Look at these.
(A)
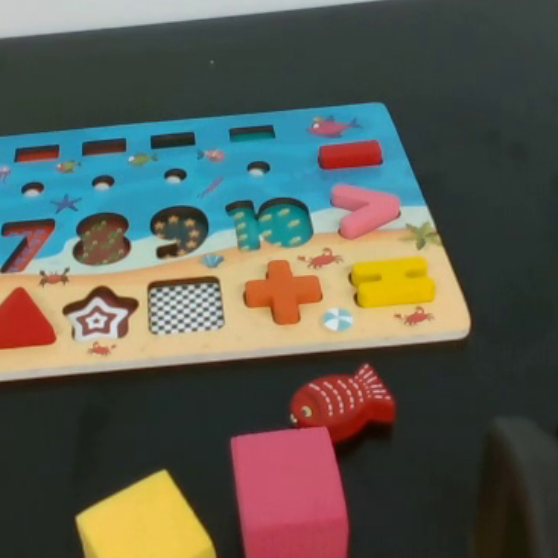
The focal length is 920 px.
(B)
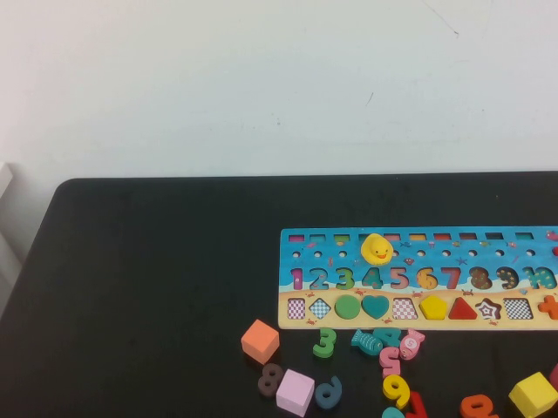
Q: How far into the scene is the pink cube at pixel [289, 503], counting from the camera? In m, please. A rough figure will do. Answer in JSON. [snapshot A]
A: {"result_m": 0.34}
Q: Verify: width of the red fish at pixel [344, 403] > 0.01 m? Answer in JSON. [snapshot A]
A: {"result": true}
